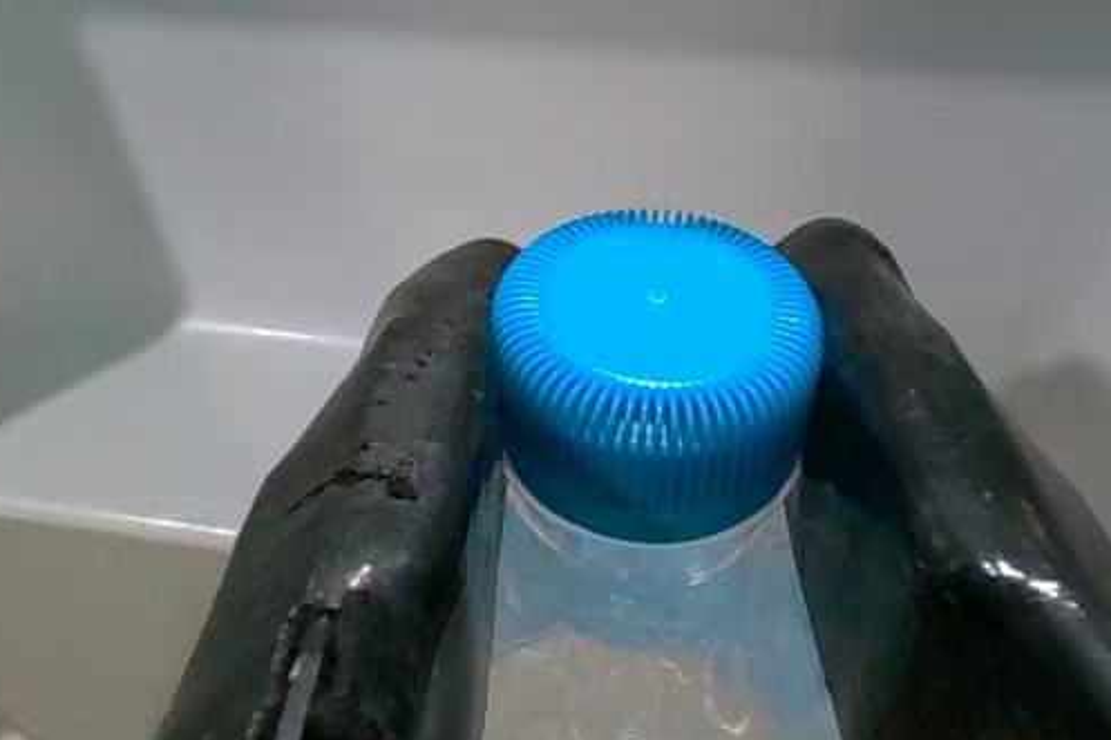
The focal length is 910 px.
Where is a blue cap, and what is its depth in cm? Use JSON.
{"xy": [656, 334], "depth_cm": 7.6}
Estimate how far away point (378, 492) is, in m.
0.06
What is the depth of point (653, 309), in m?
0.08
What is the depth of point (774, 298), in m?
0.08
